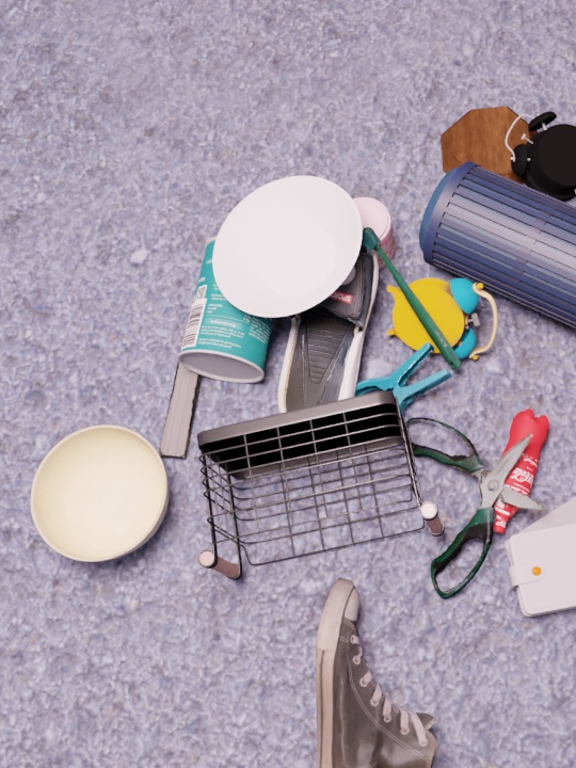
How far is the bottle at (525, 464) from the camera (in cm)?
108.4
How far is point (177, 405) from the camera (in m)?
1.147
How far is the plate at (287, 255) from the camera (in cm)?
107.9
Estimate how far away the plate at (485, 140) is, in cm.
122.6
